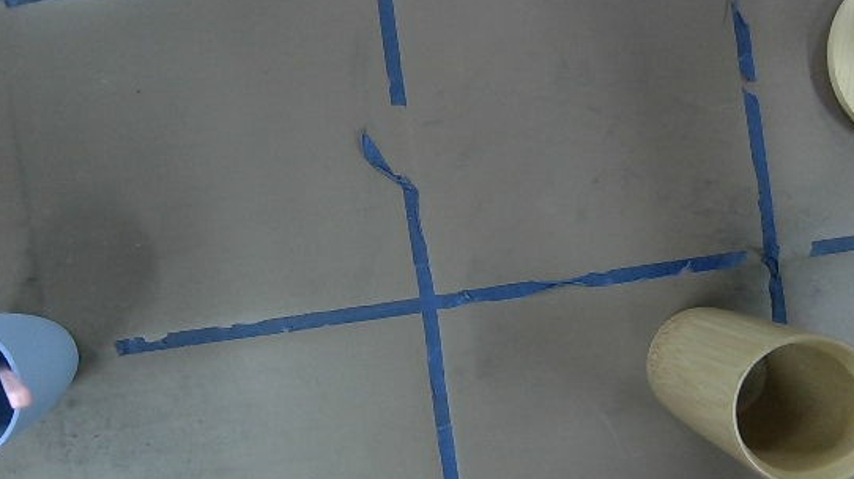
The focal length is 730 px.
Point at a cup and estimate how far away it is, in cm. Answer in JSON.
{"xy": [785, 397], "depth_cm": 46.0}
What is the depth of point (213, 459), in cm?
49.0
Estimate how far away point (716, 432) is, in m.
0.399
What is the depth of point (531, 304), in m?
0.496
